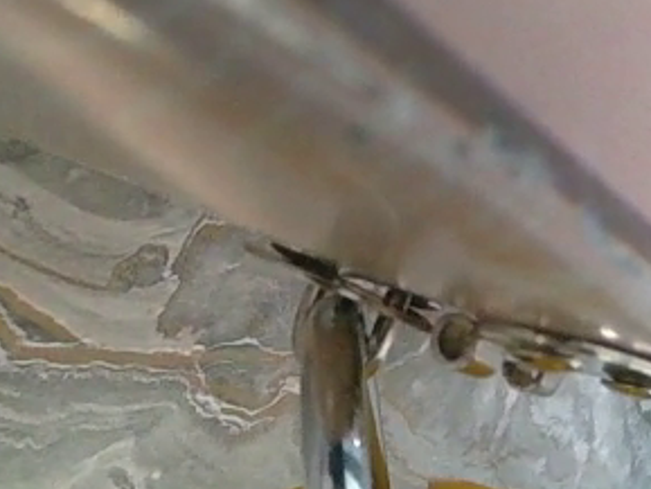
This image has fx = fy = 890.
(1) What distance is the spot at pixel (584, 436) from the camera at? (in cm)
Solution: 27.3cm
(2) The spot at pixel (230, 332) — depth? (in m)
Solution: 0.148m
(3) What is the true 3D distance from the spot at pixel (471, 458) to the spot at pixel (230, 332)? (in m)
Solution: 0.098m
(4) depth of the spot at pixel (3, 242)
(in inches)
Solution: 4.5in
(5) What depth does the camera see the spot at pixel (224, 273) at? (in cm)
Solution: 14.3cm
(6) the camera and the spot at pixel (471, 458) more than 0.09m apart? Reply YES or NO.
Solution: YES
